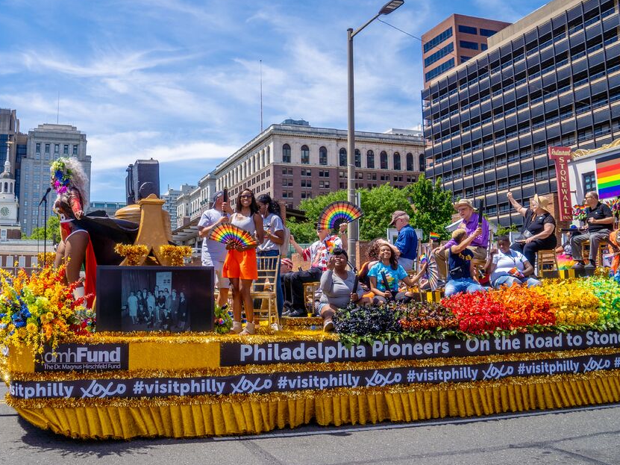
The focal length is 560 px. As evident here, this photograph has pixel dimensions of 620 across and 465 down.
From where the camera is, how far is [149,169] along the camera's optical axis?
10.3 meters

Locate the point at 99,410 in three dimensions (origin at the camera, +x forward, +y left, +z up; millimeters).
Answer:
(5736, 2162, -1831)

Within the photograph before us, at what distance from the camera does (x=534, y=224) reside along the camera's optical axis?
37.8ft

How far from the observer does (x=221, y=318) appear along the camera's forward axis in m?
7.21

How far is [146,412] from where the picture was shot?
5.87 metres

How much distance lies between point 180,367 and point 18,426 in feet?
6.79

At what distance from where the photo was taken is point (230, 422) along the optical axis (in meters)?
6.10

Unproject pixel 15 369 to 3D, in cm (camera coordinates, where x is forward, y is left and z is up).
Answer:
(571, 303, -140)

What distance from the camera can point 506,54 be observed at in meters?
74.8

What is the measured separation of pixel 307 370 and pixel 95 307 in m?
2.57

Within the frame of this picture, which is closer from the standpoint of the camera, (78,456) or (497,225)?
(78,456)

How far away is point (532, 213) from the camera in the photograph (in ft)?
39.3

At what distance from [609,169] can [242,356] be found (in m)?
29.8

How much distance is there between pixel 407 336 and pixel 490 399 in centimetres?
142

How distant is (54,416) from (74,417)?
20 cm

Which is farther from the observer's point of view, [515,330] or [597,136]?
[597,136]

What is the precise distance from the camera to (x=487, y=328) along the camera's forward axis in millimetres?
7341

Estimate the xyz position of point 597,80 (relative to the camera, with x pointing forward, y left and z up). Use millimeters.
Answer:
(60692, -30914, 16283)

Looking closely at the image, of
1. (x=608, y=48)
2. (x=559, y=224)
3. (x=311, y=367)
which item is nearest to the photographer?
(x=311, y=367)

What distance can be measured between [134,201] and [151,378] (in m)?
6.29

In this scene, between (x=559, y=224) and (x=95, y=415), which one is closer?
(x=95, y=415)

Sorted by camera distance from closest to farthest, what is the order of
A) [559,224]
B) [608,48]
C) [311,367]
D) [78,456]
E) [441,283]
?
[78,456] < [311,367] < [441,283] < [559,224] < [608,48]

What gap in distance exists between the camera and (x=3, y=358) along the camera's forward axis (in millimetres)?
6278
